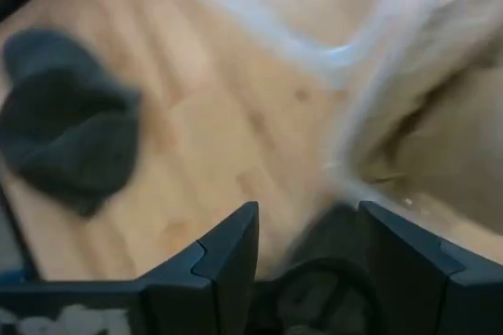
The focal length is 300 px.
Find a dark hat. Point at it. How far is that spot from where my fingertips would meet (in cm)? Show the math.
Where the fingertips would meet: pixel (315, 220), depth ~ 10.9 cm
Dark hat: pixel (66, 126), depth ~ 39.3 cm
Ahead = object depth - fingertip depth = 39.3 - 10.9 = 28.4 cm
Right of the fingertips ~ -29.8 cm
Down from the fingertips ~ -7.4 cm
Total distance = sqrt(ahead**2 + right**2 + down**2) = sqrt(28.4**2 + (-29.8)**2 + (-7.4)**2) = 41.8 cm
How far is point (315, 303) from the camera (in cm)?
31.0
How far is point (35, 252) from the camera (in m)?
0.432
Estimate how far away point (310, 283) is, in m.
0.313
